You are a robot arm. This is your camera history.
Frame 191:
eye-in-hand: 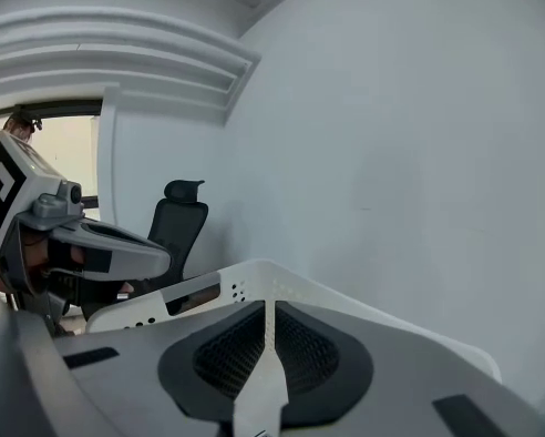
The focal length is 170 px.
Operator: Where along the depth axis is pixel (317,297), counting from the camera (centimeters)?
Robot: The camera is 21.8 cm from pixel (317,297).
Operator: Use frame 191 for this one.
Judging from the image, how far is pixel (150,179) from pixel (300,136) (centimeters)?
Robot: About 112.3 cm.
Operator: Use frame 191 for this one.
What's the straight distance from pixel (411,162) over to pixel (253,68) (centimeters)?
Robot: Roughly 123.1 cm in a straight line.
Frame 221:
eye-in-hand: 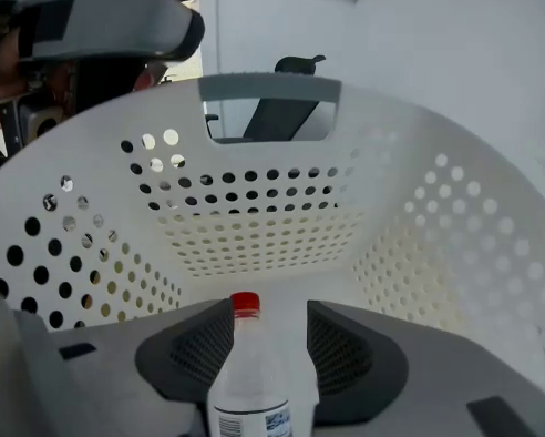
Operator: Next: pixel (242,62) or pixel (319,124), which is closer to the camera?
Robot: That's pixel (242,62).
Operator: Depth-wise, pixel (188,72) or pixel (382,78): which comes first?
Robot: Pixel (382,78), by the look of it.
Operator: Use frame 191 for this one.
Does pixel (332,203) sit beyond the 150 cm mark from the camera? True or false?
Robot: False.
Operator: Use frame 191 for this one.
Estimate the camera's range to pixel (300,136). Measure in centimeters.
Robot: 79.8 cm.
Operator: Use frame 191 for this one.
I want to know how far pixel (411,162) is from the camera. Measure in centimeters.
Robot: 46.6 cm, roughly.
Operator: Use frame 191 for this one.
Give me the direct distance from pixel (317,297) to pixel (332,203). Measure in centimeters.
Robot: Approximately 56.8 cm.
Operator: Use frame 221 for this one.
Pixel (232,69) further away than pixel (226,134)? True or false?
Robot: False.
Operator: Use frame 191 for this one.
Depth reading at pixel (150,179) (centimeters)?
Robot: 109.1 cm.
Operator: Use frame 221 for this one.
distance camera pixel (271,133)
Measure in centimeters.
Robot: Maybe 90.9 cm.
